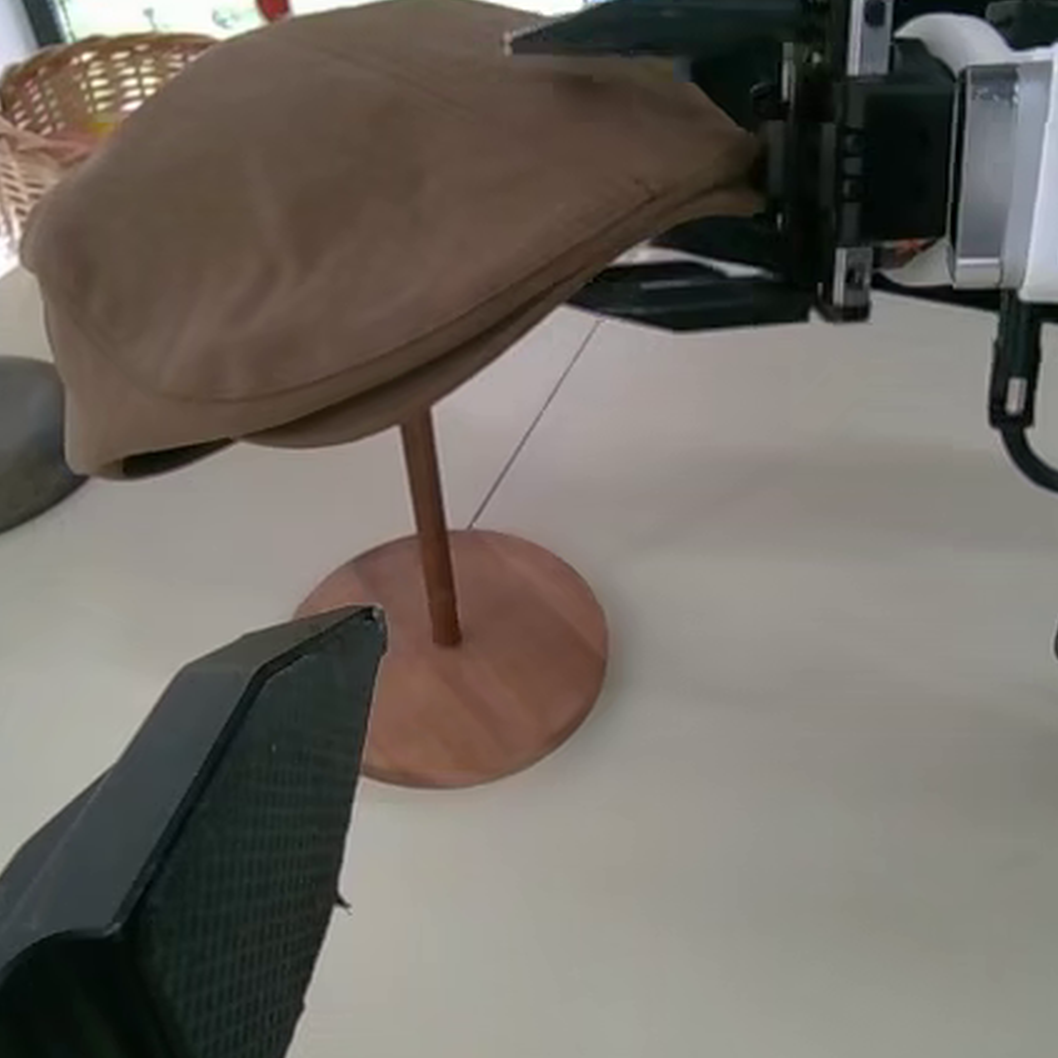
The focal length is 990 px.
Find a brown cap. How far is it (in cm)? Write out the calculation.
Position in the image: (371, 201)
Edges: (40, 296), (744, 131)
Span in the image = sqrt((744 - 40)**2 + (296 - 131)**2) = 723 px
Real span ~ 18.5 cm
Depth = focal length * real span / span in the image = 990 * 18.5 / 723 = 25.3 cm
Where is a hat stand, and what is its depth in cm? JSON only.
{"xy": [451, 676], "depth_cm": 40.1}
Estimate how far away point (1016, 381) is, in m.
0.239
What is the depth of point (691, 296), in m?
0.253
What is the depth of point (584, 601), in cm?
43.9
